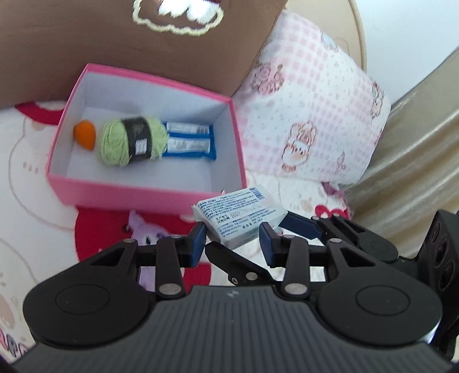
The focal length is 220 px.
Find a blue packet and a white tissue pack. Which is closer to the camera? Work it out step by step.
Blue packet: pixel (190, 140), depth ≈ 41.2 cm
White tissue pack: pixel (233, 217), depth ≈ 15.4 cm
Comparison: 15.4 < 41.2
Answer: white tissue pack
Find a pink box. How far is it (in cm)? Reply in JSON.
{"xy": [80, 185], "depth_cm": 20.5}
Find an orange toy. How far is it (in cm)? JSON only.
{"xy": [85, 130], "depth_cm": 28.9}
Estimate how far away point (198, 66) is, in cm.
35.2
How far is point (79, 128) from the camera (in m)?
0.283
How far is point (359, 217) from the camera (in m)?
0.910
